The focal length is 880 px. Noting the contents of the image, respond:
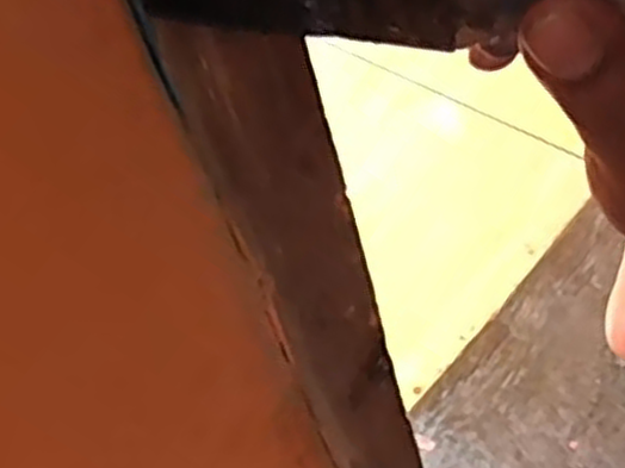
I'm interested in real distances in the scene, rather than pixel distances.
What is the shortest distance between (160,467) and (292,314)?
5.8 cm

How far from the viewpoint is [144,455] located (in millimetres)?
256

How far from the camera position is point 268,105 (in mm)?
237

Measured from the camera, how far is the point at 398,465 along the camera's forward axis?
0.401 meters

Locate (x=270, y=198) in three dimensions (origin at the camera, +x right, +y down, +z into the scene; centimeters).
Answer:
(-1.0, -1.0, 25.2)

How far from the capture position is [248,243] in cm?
25.5

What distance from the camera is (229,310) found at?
260 mm

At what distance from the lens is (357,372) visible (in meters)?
0.333

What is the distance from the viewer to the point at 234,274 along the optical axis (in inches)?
10.08

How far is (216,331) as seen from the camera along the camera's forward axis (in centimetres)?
25.8

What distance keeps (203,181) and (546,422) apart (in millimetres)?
464

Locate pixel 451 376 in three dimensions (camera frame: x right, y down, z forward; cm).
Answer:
(10.6, 10.8, 66.2)

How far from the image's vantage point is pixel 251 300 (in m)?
0.266

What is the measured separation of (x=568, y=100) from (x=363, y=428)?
209mm

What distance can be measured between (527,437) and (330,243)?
0.392 m

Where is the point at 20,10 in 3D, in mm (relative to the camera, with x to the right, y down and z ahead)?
(-52, -42, 177)

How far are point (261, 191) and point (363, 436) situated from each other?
5.97 inches

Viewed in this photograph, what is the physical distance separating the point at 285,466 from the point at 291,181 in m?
0.117
